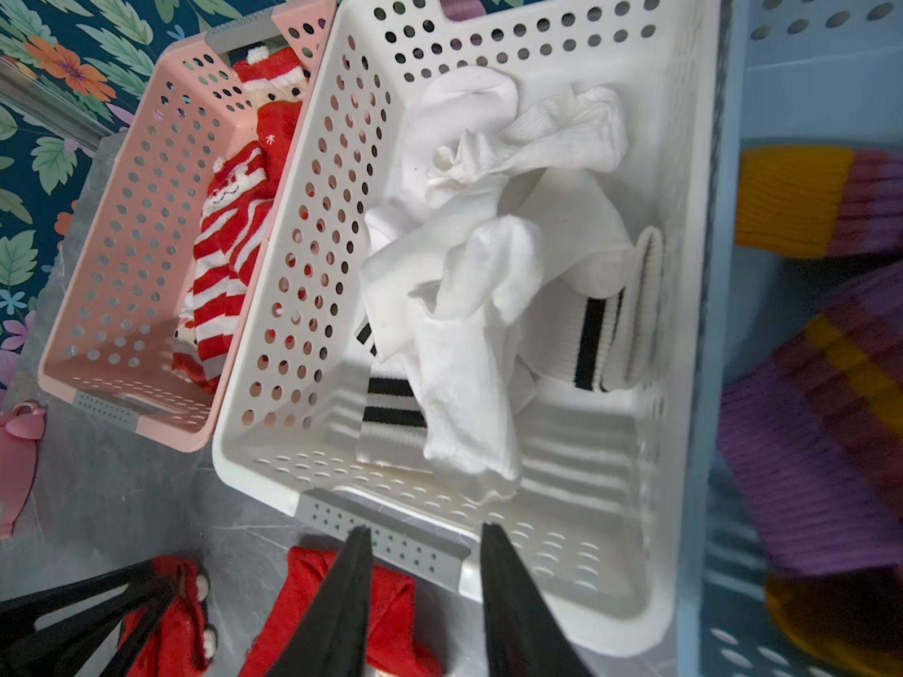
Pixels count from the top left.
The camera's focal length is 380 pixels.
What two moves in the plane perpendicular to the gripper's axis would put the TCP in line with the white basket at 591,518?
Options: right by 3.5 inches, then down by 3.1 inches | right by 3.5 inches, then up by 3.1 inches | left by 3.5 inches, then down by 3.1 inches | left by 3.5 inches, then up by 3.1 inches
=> right by 3.5 inches, then down by 3.1 inches
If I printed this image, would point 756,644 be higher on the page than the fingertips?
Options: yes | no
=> no
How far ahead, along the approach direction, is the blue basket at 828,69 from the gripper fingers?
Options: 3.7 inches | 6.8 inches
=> 6.8 inches
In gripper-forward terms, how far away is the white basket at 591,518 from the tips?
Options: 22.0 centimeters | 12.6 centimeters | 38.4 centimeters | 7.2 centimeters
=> 7.2 centimeters
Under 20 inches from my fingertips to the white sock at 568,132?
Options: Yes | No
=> Yes
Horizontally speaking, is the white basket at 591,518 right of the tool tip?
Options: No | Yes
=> Yes
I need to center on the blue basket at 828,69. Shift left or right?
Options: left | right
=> right
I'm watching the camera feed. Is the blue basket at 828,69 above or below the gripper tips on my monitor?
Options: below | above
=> above
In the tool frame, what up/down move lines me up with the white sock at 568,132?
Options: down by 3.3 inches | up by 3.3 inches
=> up by 3.3 inches
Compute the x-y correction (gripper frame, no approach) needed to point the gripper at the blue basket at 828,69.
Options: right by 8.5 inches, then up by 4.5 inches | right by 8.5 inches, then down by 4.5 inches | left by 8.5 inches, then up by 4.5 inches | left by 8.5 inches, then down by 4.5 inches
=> right by 8.5 inches, then up by 4.5 inches
